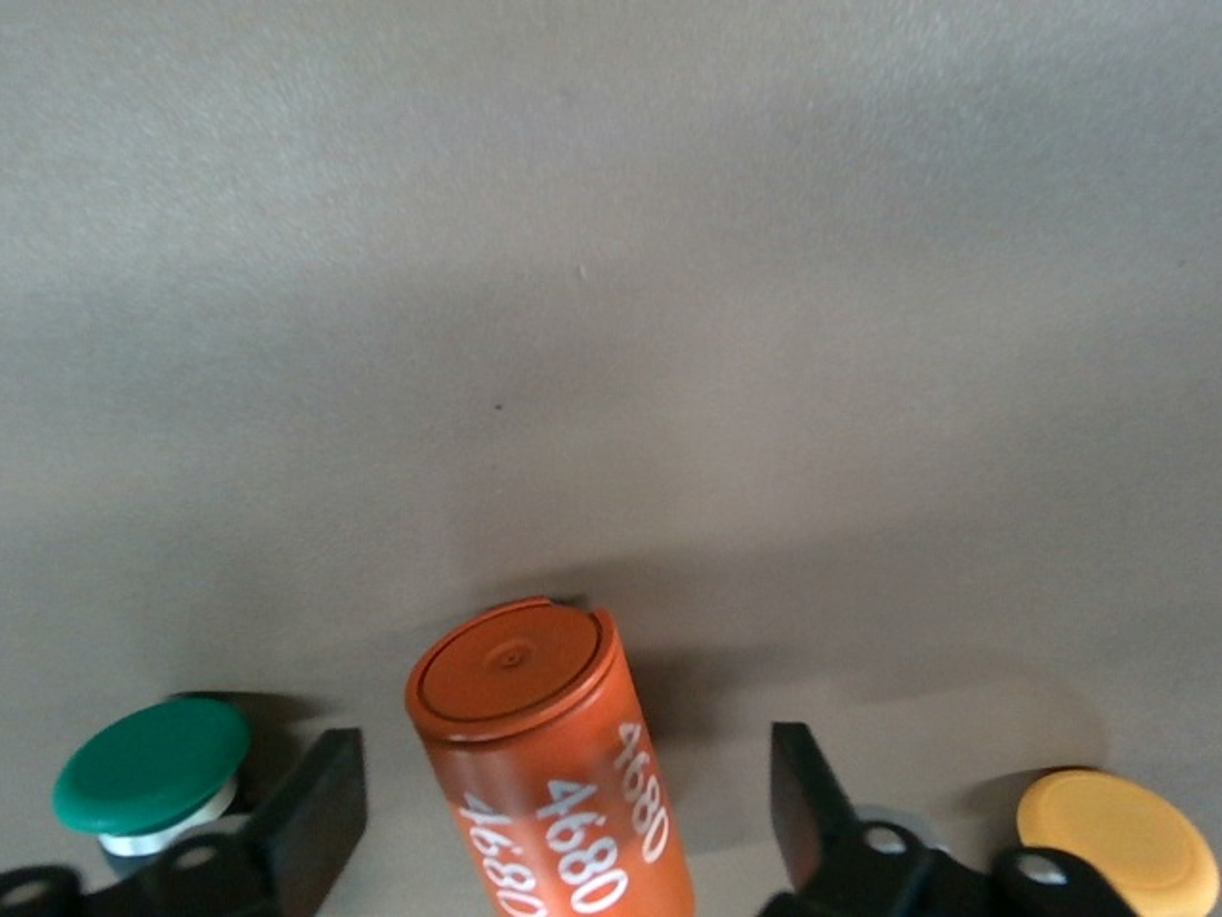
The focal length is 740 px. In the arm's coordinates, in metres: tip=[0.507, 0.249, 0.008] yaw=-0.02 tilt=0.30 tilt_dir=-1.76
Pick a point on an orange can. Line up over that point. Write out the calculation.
Orange can: pixel (554, 784)
Where the gripper would land: (570, 746)
Error right in the picture ≈ -0.001 m
Error up in the picture ≈ 0.009 m (measured parallel to the ground, though from here the point appears below the landing spot)
Picture right, in the arm's axes = (cos(yaw), sin(yaw)) = (cos(-0.02), sin(-0.02)) = (1.000, -0.020)
Picture up, in the arm's axes = (-sin(yaw), cos(yaw)) = (0.020, 1.000)
Move = error right * picture right + error up * picture up = -0.001 * (1.000, -0.020) + 0.009 * (0.020, 1.000) = (-0.001, 0.009) m
Goal = tip + move = (0.507, 0.249) + (-0.001, 0.009) = (0.506, 0.258) m
Length of the move = sqrt((-0.001)^2 + 0.009^2) = 0.009 m
Lined up already (within 0.02 m)? 0.009 < 0.02, so yes
